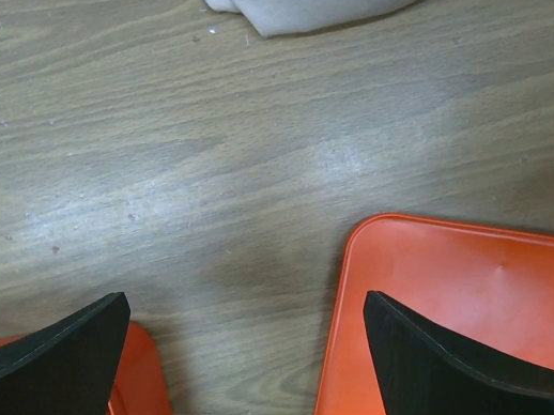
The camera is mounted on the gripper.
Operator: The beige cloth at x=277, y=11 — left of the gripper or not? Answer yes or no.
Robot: no
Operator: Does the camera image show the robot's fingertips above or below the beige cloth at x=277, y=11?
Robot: below
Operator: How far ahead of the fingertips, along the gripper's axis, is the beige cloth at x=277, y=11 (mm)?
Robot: 127 mm
